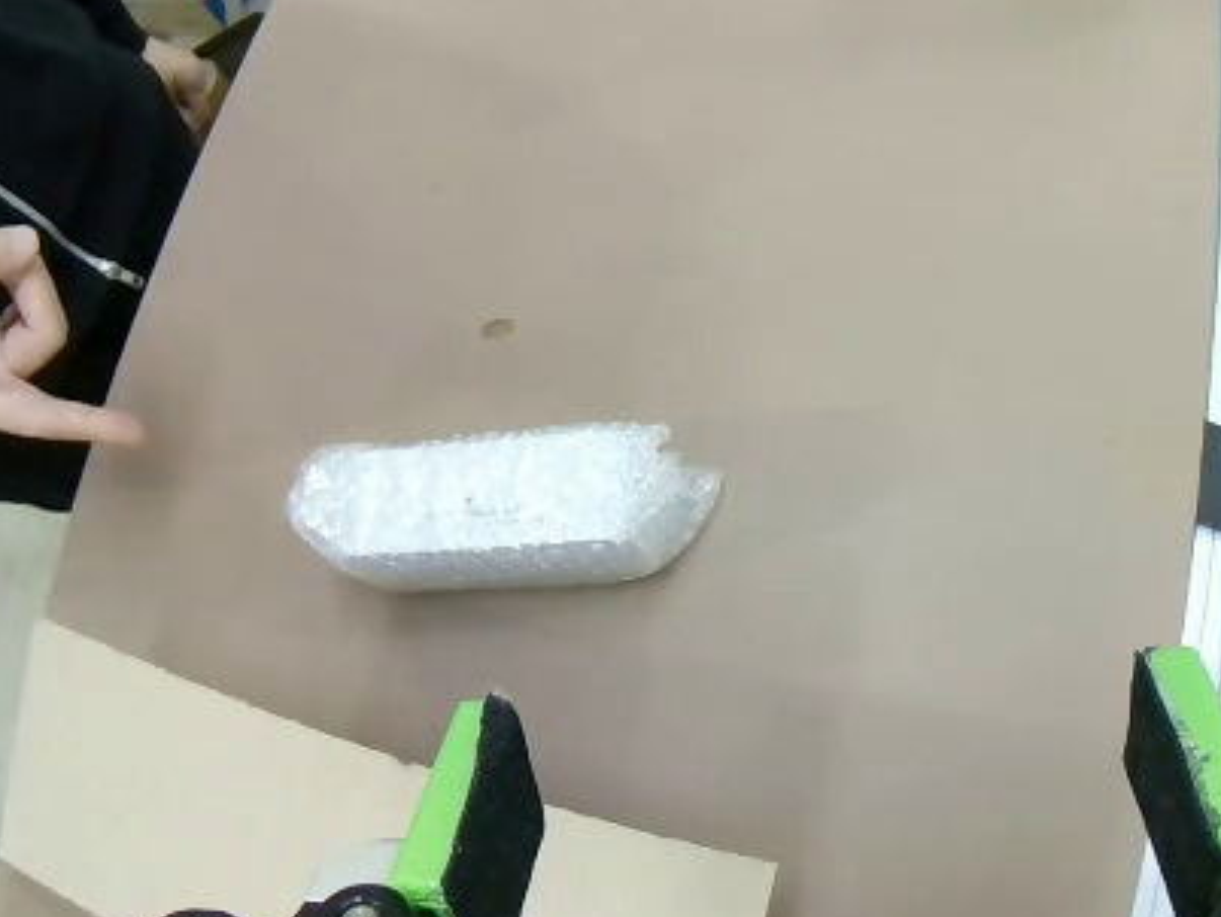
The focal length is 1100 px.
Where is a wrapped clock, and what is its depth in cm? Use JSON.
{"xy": [505, 511], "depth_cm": 44.2}
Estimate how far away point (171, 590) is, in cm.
53.1
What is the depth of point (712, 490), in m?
0.506
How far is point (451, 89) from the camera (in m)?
0.614
